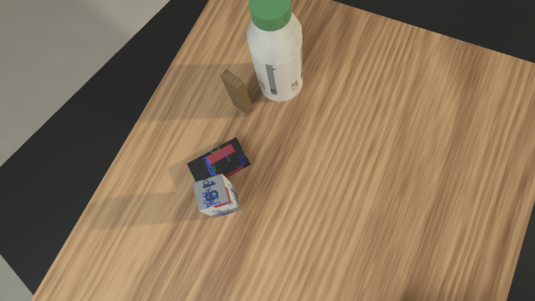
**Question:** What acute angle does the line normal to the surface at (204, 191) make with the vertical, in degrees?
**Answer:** 0 deg

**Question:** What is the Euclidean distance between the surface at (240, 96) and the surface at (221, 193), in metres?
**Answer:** 0.088 metres

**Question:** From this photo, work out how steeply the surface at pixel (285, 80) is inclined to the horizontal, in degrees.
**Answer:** 90 deg

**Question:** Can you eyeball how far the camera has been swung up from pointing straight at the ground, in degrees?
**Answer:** 18 deg

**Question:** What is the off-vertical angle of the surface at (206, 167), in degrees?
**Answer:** 90 deg

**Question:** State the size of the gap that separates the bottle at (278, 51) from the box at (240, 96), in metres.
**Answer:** 0.019 metres

